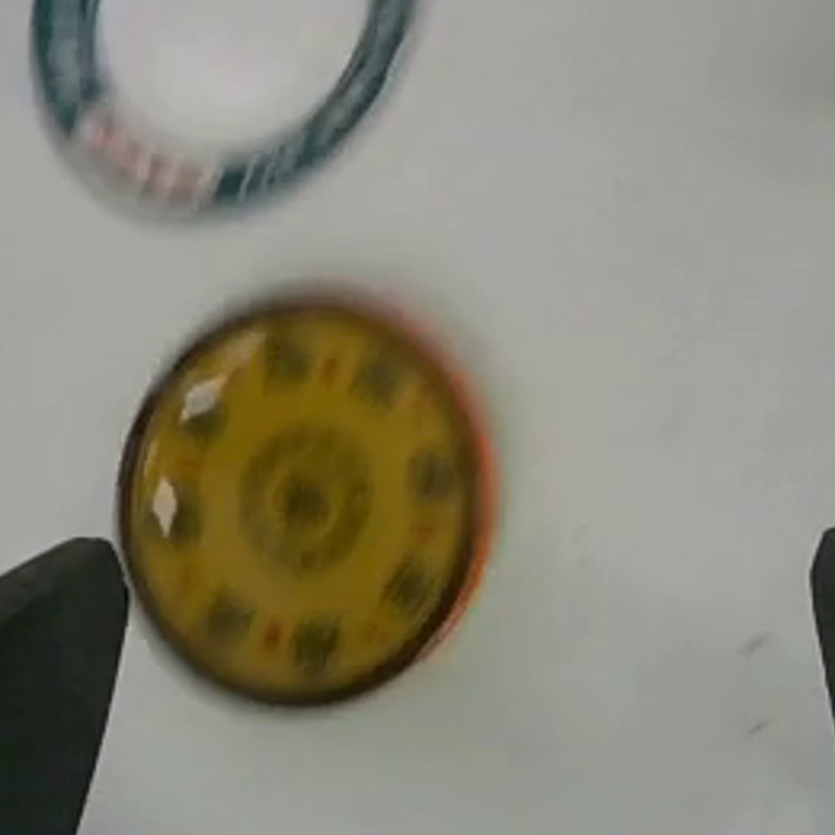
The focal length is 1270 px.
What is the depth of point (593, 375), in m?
0.437
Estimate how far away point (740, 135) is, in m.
0.427
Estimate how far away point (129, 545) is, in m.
0.470
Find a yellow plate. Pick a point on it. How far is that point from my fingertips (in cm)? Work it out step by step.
Where the fingertips would meet: at (467, 557), depth ≈ 14.9 cm
Yellow plate: at (302, 503), depth ≈ 45.0 cm
Ahead = object depth − fingertip depth = 45.0 − 14.9 = 30.1 cm
Right of the fingertips ≈ -6.9 cm
Down from the fingertips ≈ 2.0 cm
Straight-line distance = √(ahead² + right² + down²) = √(30.1² + (-6.9)² + 2.0²) = 30.9 cm
